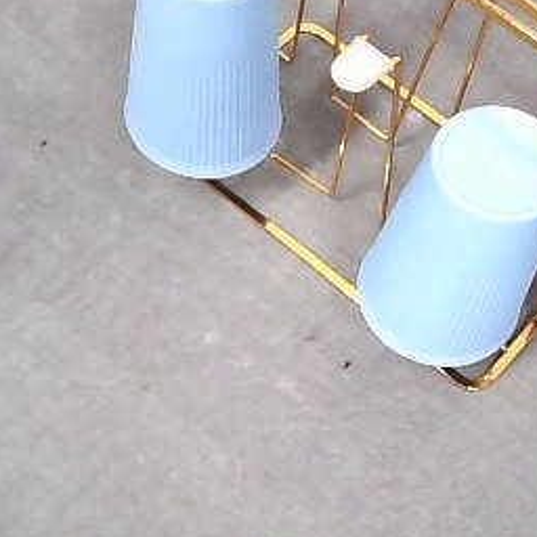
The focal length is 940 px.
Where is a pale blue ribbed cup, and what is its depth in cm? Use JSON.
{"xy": [202, 103], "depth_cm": 43.3}
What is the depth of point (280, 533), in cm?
46.8
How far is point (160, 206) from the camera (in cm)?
53.0
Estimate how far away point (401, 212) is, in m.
0.410
